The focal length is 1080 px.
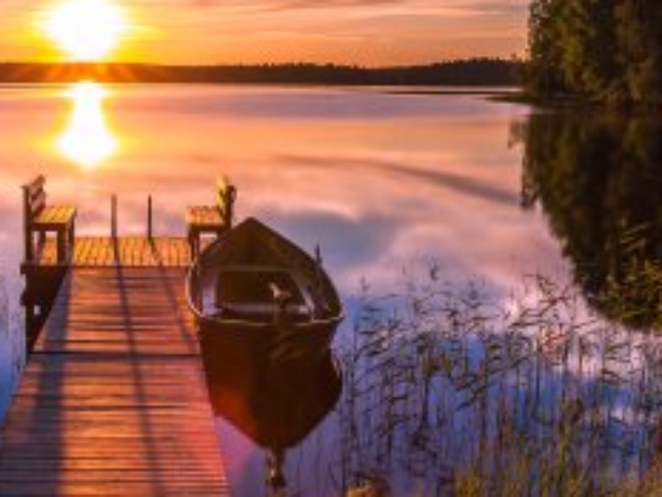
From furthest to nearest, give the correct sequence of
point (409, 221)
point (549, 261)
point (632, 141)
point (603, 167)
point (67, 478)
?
point (632, 141) > point (603, 167) > point (409, 221) > point (549, 261) > point (67, 478)

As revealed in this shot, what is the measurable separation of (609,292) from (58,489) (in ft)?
45.8

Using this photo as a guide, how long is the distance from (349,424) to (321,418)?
2.20 feet

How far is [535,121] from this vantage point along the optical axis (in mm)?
78640

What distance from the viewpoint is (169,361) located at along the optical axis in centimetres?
1258

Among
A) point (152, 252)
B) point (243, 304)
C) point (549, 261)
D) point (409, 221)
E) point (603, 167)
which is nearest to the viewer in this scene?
point (243, 304)

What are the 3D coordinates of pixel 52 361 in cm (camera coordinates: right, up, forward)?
(-323, -131, 1226)

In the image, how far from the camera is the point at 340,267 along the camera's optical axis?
958 inches

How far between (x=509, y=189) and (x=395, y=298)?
18434 mm

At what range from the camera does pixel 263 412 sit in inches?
534

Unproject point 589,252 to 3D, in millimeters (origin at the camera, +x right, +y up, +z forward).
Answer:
(5666, -123, 25330)

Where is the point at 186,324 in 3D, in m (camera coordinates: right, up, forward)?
(-1.95, -1.02, 14.48)

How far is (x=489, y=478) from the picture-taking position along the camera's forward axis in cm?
930

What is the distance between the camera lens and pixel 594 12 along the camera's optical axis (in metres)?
72.6

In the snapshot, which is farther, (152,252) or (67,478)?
(152,252)

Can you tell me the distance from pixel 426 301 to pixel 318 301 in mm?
4649

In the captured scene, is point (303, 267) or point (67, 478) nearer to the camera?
point (67, 478)

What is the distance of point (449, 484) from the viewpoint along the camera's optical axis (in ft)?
36.0

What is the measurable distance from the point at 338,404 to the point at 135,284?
5.09 m

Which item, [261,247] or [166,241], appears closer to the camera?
[261,247]

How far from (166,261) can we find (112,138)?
53758mm

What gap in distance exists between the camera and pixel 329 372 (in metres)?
15.0

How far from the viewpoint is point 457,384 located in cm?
1340
